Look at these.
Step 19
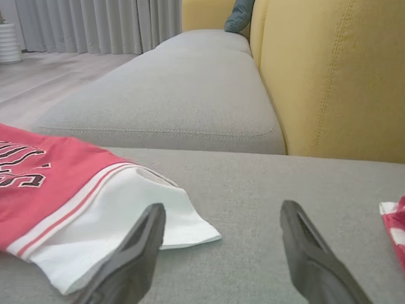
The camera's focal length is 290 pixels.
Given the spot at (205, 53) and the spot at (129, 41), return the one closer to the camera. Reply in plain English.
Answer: I'd say the spot at (205, 53).
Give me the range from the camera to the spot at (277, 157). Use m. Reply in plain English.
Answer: I'd estimate 0.40 metres.
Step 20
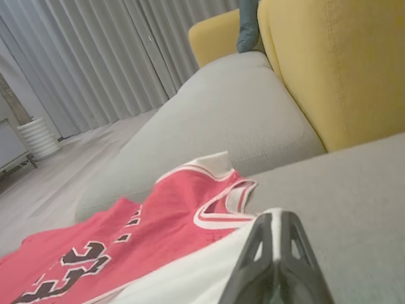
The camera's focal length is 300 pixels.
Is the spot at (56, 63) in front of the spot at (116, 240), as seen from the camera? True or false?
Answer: false
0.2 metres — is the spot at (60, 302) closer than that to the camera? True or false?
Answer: false
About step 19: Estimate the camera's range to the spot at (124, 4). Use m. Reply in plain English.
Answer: 3.50 metres or so.
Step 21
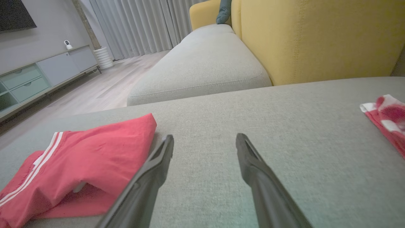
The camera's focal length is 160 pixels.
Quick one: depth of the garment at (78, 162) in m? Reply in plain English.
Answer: Depth: 0.17 metres.
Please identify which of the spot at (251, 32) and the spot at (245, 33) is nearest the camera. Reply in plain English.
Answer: Pretty sure it's the spot at (251, 32).
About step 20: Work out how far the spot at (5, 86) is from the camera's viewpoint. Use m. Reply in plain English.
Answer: Roughly 3.38 metres.
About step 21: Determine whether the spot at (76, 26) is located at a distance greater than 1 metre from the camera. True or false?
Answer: true
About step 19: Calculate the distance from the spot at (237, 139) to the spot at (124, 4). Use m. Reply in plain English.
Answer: About 3.46 metres apart.
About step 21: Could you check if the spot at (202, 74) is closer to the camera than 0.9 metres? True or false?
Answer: true
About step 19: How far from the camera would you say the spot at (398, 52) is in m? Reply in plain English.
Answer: It's 0.43 metres away.
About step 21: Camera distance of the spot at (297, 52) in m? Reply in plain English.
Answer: That's 0.42 metres.
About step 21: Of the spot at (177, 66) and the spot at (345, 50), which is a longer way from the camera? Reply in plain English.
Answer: That would be the spot at (177, 66).
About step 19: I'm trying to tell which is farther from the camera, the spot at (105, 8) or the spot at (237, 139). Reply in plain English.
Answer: It's the spot at (105, 8).
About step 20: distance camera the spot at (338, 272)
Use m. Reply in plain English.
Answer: Close to 0.19 metres.
